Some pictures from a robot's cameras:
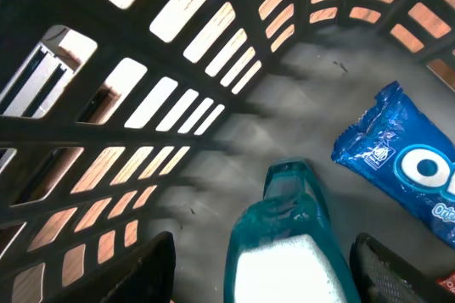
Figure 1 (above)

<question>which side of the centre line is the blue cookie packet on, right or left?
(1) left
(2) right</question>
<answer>(2) right</answer>
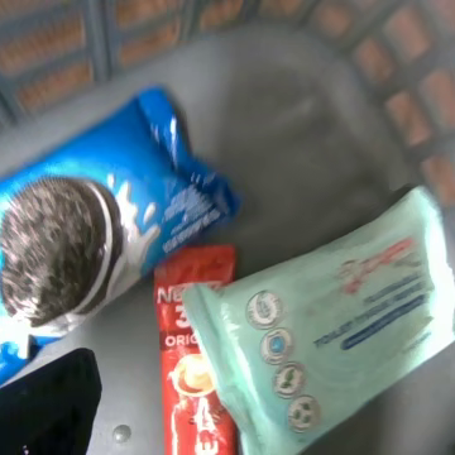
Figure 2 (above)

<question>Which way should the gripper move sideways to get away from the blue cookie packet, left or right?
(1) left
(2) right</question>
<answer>(2) right</answer>
